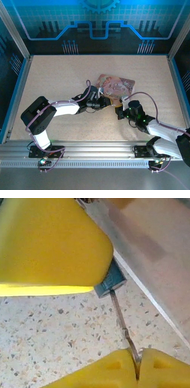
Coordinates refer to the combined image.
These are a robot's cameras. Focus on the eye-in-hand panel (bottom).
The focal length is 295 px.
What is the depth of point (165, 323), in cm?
17.1
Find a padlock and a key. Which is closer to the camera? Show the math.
Padlock: pixel (111, 280), depth: about 9.8 cm
Key: pixel (119, 322), depth: about 17.7 cm
Comparison: 9.8 < 17.7
Closer: padlock
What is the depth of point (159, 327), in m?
0.171
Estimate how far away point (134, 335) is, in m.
0.173
